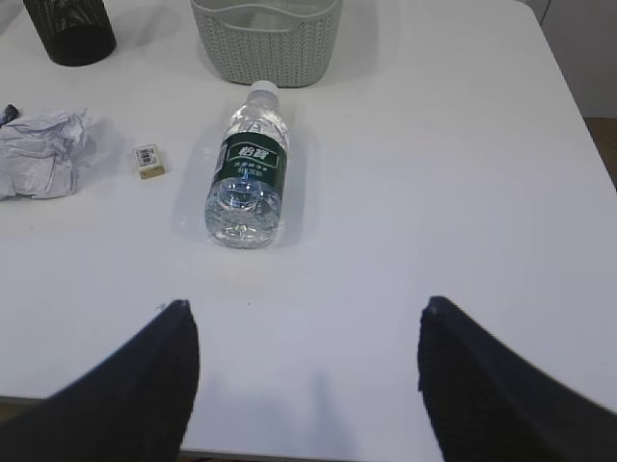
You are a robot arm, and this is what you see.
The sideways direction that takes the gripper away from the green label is right.
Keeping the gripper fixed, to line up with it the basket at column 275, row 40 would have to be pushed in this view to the right.
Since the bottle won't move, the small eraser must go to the right in the image to meet it.
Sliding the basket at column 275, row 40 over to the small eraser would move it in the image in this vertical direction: down.
